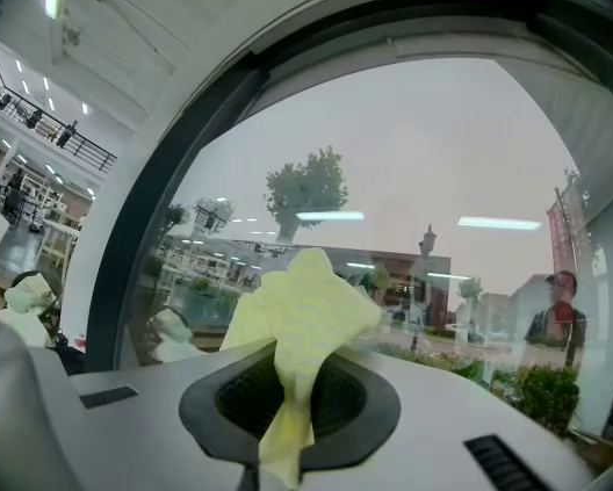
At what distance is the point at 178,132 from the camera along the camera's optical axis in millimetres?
574

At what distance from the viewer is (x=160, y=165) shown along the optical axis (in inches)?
21.28

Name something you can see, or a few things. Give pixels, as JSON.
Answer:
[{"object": "glass", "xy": [432, 149]}, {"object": "cloth", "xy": [297, 324]}]

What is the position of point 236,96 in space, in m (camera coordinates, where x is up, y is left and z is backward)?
(0.835, 0.385, -0.766)

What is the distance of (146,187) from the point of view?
0.51 m

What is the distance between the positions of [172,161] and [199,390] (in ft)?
2.76

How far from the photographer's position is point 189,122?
60.6cm

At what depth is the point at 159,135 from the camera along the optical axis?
109.3 cm

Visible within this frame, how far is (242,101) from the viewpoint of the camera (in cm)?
80.3

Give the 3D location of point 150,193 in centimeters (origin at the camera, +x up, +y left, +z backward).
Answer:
(20.6, 60.0, -52.2)

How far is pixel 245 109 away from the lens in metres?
0.83

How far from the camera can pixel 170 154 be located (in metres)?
0.56
